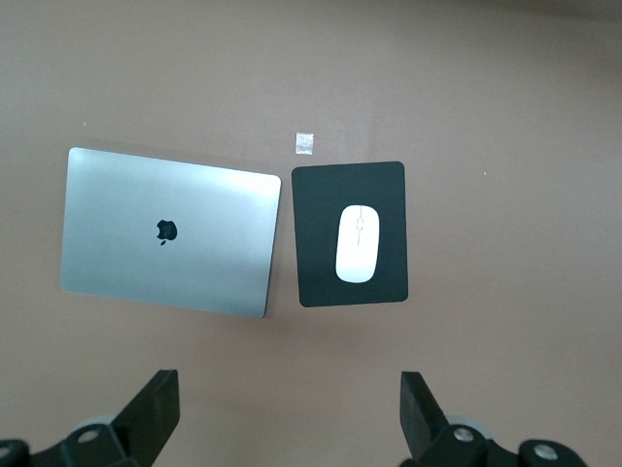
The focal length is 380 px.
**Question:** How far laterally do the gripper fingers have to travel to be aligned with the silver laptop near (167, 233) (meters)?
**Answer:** About 0.202 m left.

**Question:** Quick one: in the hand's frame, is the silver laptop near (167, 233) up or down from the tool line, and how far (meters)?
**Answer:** The gripper should go 0.036 m up.

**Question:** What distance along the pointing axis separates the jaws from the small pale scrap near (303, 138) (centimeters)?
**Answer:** 39.1 cm more.

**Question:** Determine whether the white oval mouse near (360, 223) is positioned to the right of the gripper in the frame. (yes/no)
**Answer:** yes

